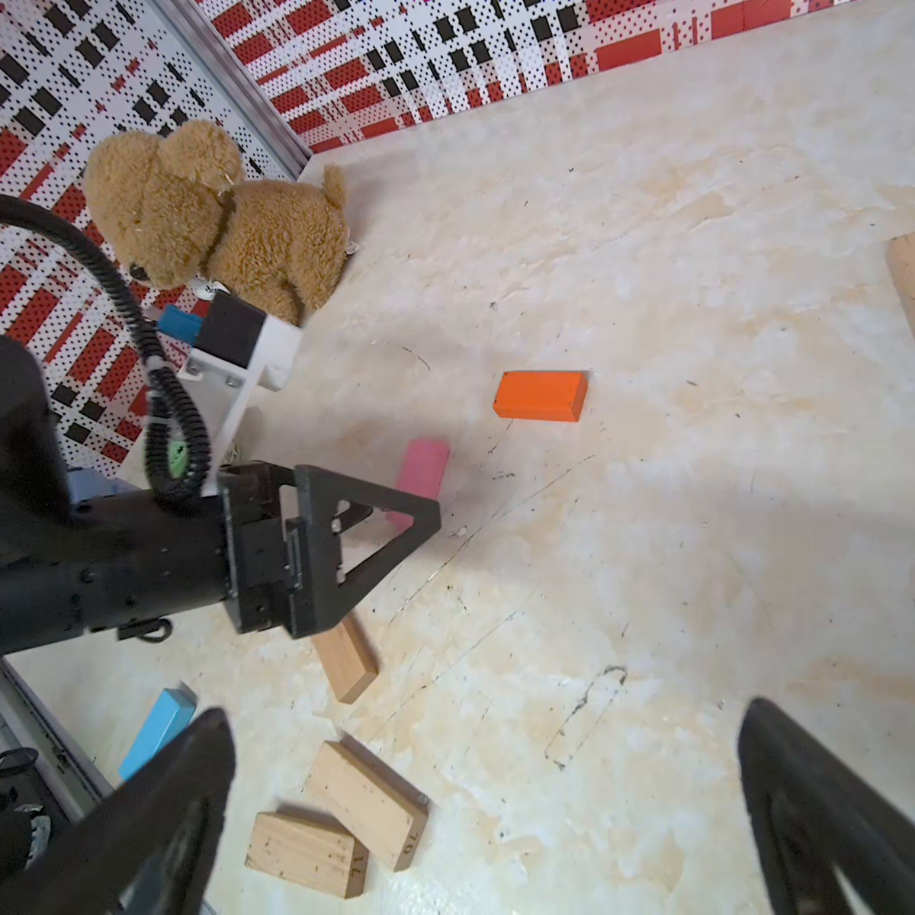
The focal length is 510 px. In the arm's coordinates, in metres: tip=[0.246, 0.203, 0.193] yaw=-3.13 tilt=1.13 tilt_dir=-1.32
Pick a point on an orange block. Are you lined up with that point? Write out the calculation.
Orange block: pixel (539, 395)
Where the gripper would land if it went straight down: (657, 797)
Offset right in the picture ≈ -0.034 m
Offset up in the picture ≈ 0.215 m
Picture right, in the arm's axes = (cos(yaw), sin(yaw)) = (cos(-3.13), sin(-3.13)) = (-1.000, -0.012)
Picture up, in the arm's axes = (-sin(yaw), cos(yaw)) = (0.012, -1.000)
Move = offset right · picture right + offset up · picture up = -0.034 · (-1.000, -0.012) + 0.215 · (0.012, -1.000) = (0.037, -0.215) m
New position = tip + move = (0.246, 0.203) + (0.037, -0.215) = (0.283, -0.012) m
Distance to move = √(0.037² + (-0.215)²) = 0.218 m
Lined up (within 0.02 m)? 0.218 ≥ 0.02, so no
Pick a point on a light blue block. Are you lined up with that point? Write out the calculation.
Light blue block: pixel (173, 710)
Where the gripper would land if it went straight down: (657, 797)
Offset right in the picture ≈ -0.333 m
Offset up in the picture ≈ 0.053 m
Picture right, in the arm's axes = (cos(yaw), sin(yaw)) = (cos(-3.13), sin(-3.13)) = (-1.000, -0.012)
Picture up, in the arm's axes = (-sin(yaw), cos(yaw)) = (0.012, -1.000)
Move = offset right · picture right + offset up · picture up = -0.333 · (-1.000, -0.012) + 0.053 · (0.012, -1.000) = (0.334, -0.049) m
New position = tip + move = (0.246, 0.203) + (0.334, -0.049) = (0.580, 0.154) m
Distance to move = √(0.334² + (-0.049)²) = 0.338 m
Lined up (within 0.02 m)? 0.338 ≥ 0.02, so no
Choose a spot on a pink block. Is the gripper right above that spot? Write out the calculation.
Pink block: pixel (427, 455)
Where the gripper would land if it went straight down: (657, 797)
Offset right in the picture ≈ -0.130 m
Offset up in the picture ≈ 0.207 m
Picture right, in the arm's axes = (cos(yaw), sin(yaw)) = (cos(-3.13), sin(-3.13)) = (-1.000, -0.012)
Picture up, in the arm's axes = (-sin(yaw), cos(yaw)) = (0.012, -1.000)
Move = offset right · picture right + offset up · picture up = -0.130 · (-1.000, -0.012) + 0.207 · (0.012, -1.000) = (0.132, -0.205) m
New position = tip + move = (0.246, 0.203) + (0.132, -0.205) = (0.378, -0.002) m
Distance to move = √(0.132² + (-0.205)²) = 0.244 m
Lined up (within 0.02 m)? 0.244 ≥ 0.02, so no
